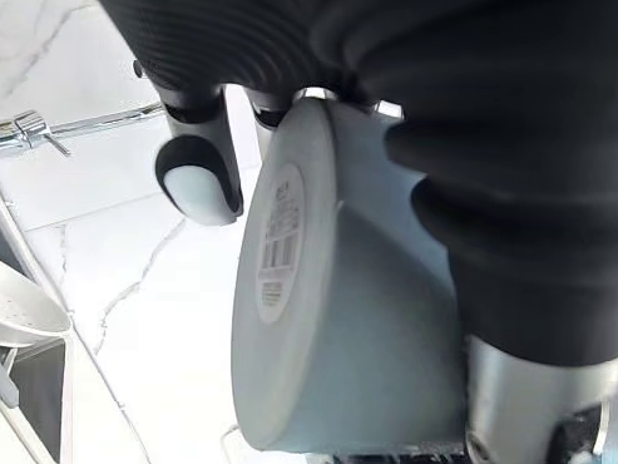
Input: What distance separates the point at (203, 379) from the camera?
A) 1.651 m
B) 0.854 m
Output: B)
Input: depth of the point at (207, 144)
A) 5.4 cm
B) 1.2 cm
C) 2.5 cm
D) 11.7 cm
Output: D)
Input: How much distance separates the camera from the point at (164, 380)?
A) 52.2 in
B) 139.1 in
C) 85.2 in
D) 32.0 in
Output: D)
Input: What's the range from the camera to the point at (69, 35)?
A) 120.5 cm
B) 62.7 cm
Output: B)
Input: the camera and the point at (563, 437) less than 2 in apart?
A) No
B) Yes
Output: A)
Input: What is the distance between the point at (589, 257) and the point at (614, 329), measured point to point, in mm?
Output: 16 mm
